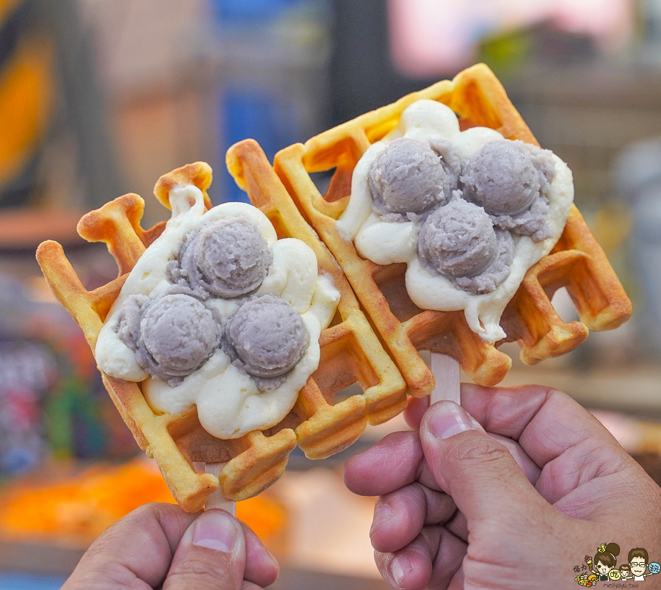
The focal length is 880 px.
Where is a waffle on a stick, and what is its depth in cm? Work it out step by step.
Position in the image: (319, 389)
Edges: (104, 206), (330, 453)
Span in pixels = sqrt((330 - 104)^2 + (453 - 206)^2) = 335 px
Real span ≈ 11.0 cm
Depth = focal length * real span / span in pixels = 880 * 11.0 / 335 = 28.9 cm
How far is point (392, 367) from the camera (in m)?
0.29
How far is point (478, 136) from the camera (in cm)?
29.9
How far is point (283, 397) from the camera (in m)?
0.28
